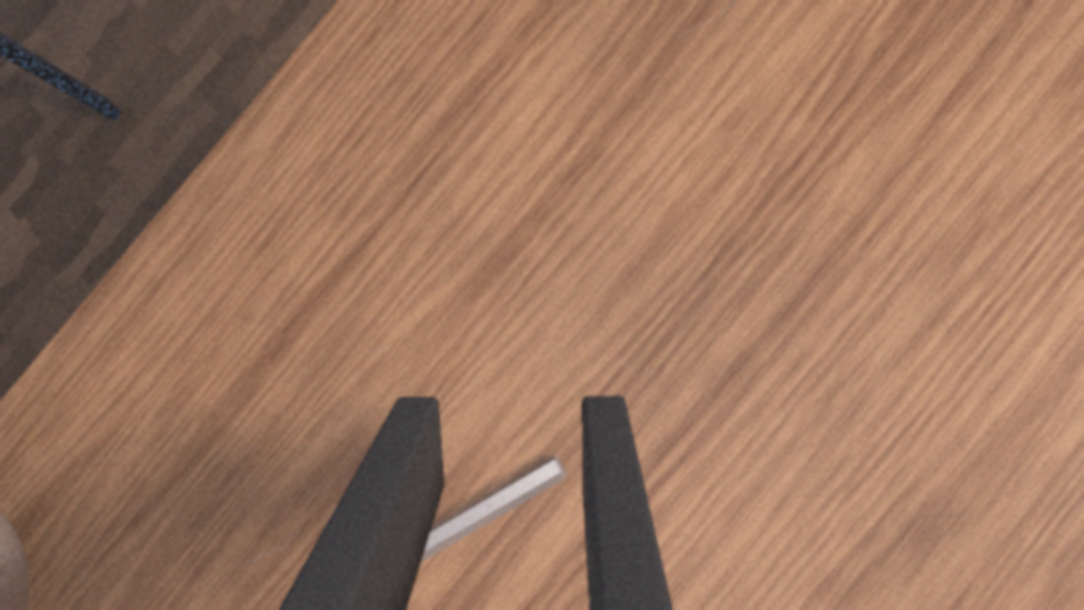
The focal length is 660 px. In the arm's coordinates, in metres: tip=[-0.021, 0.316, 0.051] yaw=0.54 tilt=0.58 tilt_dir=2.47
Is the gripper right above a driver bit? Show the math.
Driver bit: at (495, 504)
Going straight down, the gripper lands at: (572, 451)
Gap right in the picture ≈ -0.019 m
Gap up in the picture ≈ -0.013 m
Picture right, in the arm's axes = (cos(yaw), sin(yaw)) = (cos(0.54), sin(0.54)) = (0.858, 0.514)
Picture up, in the arm's axes = (-sin(yaw), cos(yaw)) = (-0.514, 0.858)
Move = gap right × picture right + gap up × picture up = -0.019 × (0.858, 0.514) + (-0.013) × (-0.514, 0.858) = (-0.010, -0.021) m
Goal = tip + move = (-0.021, 0.316) + (-0.010, -0.021) = (-0.031, 0.295) m
Distance to move = √((-0.010)² + (-0.021)²) = 0.023 m
Lined up (within 0.02 m)? 0.023 ≥ 0.02, so no
